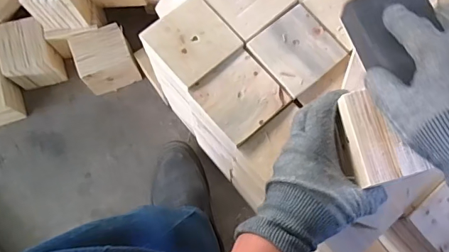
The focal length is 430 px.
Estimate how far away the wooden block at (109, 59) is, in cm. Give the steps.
Opposite edges: (90, 30), (115, 91)
True size: about 12.2 cm
Size in the image = sqrt((115 - 90)^2 + (91 - 30)^2) = 66 px
Distance = focal length * true size / size in the image = 430 * 12.2 / 66 = 79.5 cm
